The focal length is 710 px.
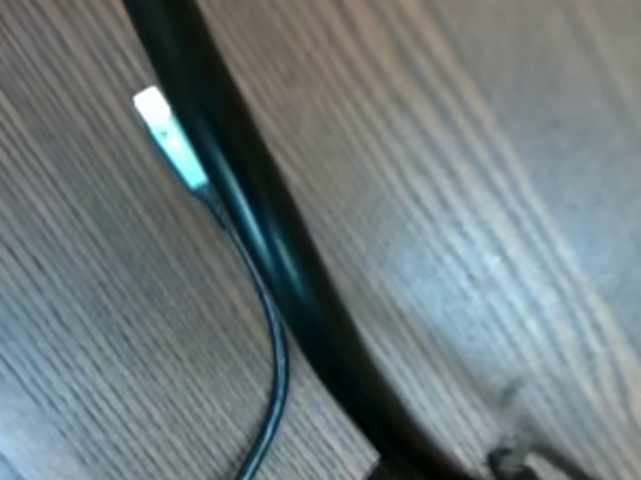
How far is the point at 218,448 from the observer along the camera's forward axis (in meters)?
0.23

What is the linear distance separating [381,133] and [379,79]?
0.053 ft

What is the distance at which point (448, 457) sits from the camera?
229mm

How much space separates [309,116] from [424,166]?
1.48 inches

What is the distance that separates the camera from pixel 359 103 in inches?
8.48

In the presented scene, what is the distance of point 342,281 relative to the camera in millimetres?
221

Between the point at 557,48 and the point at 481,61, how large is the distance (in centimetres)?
2.5

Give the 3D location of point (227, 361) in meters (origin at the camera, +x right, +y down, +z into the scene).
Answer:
(-0.027, 0.037, 0.225)

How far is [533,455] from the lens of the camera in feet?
0.75

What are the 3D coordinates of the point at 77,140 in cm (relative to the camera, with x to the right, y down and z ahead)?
(-6.7, -2.8, 21.6)

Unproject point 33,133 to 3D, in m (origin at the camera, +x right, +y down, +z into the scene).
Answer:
(-0.078, -0.030, 0.216)

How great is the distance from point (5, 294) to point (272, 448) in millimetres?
89

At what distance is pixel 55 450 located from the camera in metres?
0.23

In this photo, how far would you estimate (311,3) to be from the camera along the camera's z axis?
0.21 m

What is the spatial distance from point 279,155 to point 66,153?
0.192ft

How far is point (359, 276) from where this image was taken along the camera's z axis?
0.22 metres

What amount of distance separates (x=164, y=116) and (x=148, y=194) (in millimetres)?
23

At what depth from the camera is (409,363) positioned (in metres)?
0.23
